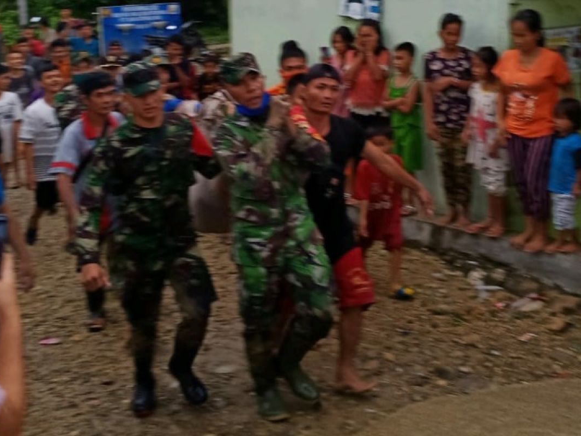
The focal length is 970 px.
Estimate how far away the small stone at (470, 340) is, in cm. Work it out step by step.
Edges: (460, 338), (480, 341)
Actual size ≈ 12.9 cm
Size in pixels = √((480 - 460)² + (341 - 338)²) = 20 px
Depth = focal length × actual size / size in pixels = 970 × 12.9 / 20 = 625.6 cm
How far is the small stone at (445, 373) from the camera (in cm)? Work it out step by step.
Edges: (433, 371), (456, 375)
Actual size ≈ 13.7 cm
Size in pixels = √((456 - 433)² + (375 - 371)²) = 23 px
Depth = focal length × actual size / size in pixels = 970 × 13.7 / 23 = 577.8 cm
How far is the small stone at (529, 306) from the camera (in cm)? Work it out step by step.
Edges: (518, 308), (544, 304)
Actual size ≈ 18.0 cm
Size in pixels = √((544 - 518)² + (308 - 304)²) = 26 px
Depth = focal length × actual size / size in pixels = 970 × 18.0 / 26 = 671.5 cm
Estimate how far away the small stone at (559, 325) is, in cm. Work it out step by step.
Edges: (546, 325), (572, 325)
Actual size ≈ 16.8 cm
Size in pixels = 572 - 546 = 26 px
Depth = focal length × actual size / size in pixels = 970 × 16.8 / 26 = 626.8 cm
